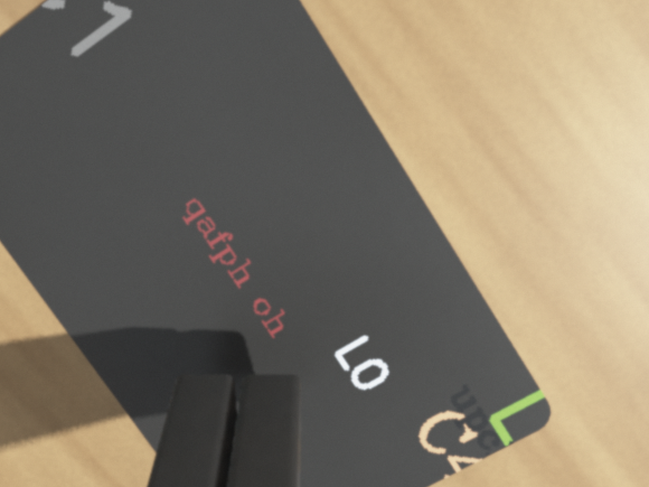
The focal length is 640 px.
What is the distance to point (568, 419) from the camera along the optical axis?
3.65 inches

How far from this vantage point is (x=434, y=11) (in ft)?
0.267

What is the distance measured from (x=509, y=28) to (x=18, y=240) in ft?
0.239

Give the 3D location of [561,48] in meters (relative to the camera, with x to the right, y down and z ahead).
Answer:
(0.030, -0.025, 0.081)

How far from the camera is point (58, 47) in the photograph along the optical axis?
85mm

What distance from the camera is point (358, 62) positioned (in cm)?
8.3

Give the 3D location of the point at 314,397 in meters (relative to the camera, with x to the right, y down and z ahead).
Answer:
(-0.001, 0.022, 0.094)

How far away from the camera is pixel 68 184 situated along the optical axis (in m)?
0.089

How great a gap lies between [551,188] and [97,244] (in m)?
0.063

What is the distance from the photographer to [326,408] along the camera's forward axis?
9.4 centimetres

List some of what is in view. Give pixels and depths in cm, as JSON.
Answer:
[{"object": "card", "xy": [235, 224], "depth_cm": 8.9}]

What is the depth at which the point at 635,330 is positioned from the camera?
8.9 cm

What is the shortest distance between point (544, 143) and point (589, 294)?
2.2 cm

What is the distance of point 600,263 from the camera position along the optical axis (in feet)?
0.287

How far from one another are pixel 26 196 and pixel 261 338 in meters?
0.039
